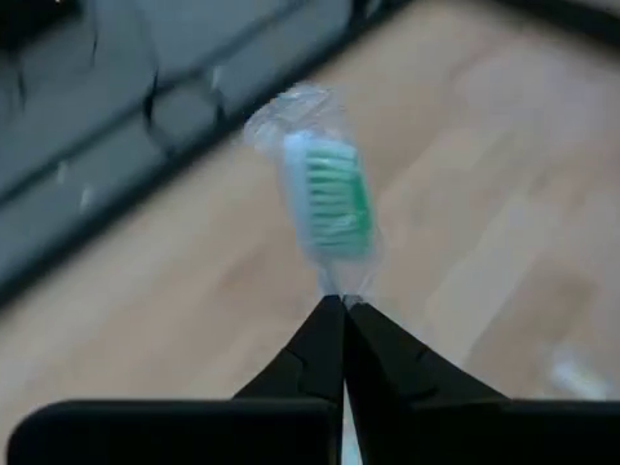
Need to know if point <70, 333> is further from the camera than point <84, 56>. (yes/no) No
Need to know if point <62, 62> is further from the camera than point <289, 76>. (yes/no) Yes
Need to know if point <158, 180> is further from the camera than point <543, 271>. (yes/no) Yes
